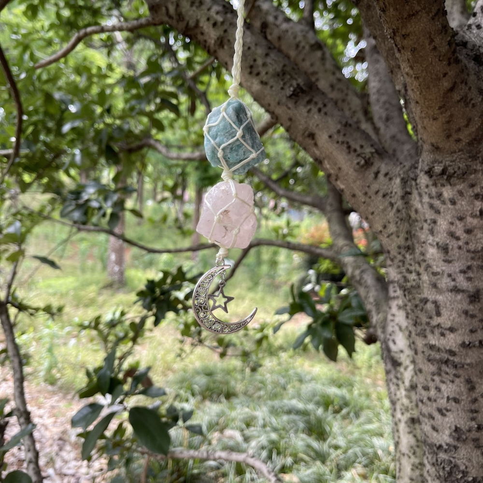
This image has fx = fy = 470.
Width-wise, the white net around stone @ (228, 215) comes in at 3.3 cm.
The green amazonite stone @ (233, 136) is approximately 3.1 cm in width.
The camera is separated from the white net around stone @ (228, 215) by 28.4 cm.
